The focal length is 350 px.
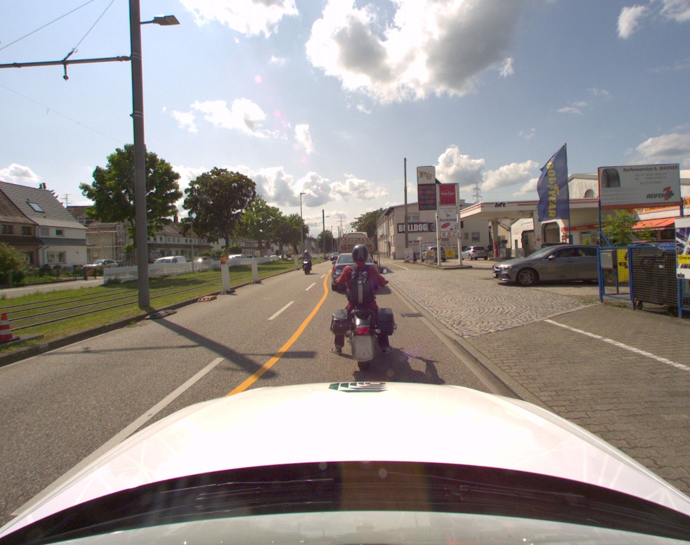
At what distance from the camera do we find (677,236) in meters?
5.73

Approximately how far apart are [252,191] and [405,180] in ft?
61.3

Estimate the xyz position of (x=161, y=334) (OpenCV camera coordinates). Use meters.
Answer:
(-3.71, 1.23, 7.21)

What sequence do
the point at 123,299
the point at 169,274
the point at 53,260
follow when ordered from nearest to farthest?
the point at 123,299, the point at 169,274, the point at 53,260

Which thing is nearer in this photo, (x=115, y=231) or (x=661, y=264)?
(x=661, y=264)

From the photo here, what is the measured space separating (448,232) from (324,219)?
46744 mm

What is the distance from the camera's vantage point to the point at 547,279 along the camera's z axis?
11890mm

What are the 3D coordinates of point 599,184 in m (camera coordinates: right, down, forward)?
(6.01, -2.06, 7.96)

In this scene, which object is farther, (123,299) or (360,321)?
(123,299)

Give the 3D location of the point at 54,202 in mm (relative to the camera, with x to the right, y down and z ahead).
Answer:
(-35586, -8558, 42962)

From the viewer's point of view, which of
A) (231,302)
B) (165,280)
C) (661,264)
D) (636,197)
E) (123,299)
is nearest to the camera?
(661,264)

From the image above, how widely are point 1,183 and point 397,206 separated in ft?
150

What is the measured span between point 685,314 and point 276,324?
829 centimetres

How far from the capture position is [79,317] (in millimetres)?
9670

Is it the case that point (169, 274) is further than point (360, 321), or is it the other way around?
point (169, 274)

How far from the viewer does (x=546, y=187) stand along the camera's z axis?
16.3 m

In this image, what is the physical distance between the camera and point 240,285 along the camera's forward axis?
17261 mm

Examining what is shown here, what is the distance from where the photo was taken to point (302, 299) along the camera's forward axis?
11.5 m

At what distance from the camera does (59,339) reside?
681cm

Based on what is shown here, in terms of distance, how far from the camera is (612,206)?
26.3 ft

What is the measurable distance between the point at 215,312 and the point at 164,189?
1839cm

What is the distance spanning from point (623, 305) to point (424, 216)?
42.3 m

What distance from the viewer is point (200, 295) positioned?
13.2 m
